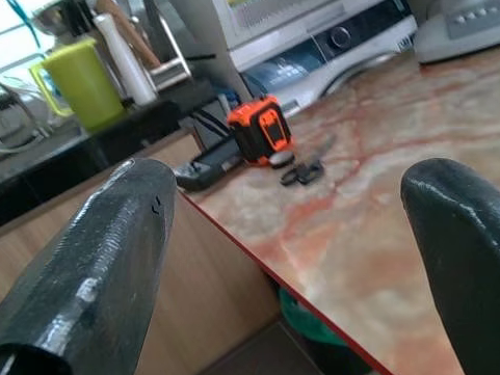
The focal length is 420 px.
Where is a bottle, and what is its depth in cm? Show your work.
Location: (138, 86)
Endpoints: (96, 16), (148, 102)
Apparent span = sqrt((148 - 96)^2 + (102 - 16)^2) = 100 px
Actual span ≈ 22.8 cm
Depth = focal length * actual span / apparent span = 420 * 22.8 / 100 = 95.8 cm
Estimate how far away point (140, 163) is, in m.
0.097
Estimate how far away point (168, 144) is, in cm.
105.5
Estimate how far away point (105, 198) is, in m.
0.078
